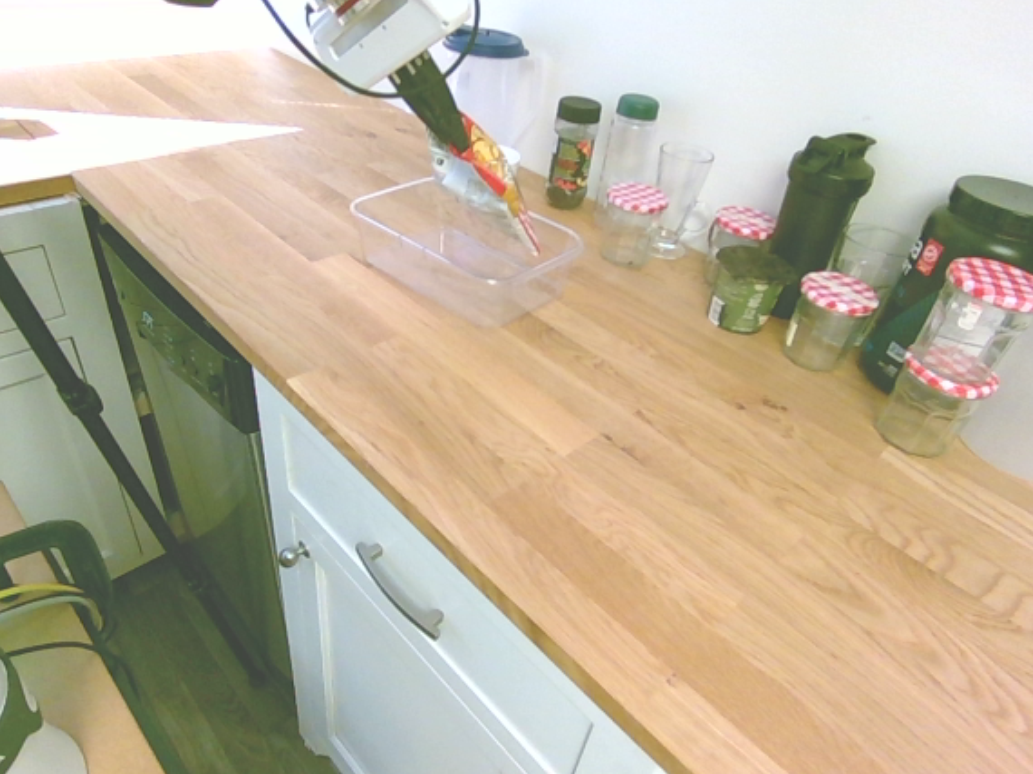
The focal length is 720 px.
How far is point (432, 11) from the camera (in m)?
0.598
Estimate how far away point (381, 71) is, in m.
0.696
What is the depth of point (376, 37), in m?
0.665
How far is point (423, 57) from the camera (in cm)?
67.3
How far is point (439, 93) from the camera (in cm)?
69.4
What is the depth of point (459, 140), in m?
0.719
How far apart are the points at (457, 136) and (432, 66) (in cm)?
6.9
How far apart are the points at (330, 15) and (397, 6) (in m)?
0.097
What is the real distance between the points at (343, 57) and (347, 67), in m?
0.011
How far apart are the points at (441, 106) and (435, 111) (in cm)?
0.7
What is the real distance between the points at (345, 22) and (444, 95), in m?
0.112
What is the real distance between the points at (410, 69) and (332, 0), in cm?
8.9
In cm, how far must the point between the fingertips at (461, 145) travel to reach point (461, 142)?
1.0
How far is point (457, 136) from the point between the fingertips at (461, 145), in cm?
1.5
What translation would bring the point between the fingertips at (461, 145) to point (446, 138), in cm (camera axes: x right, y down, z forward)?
-1.4, -0.3, -1.3
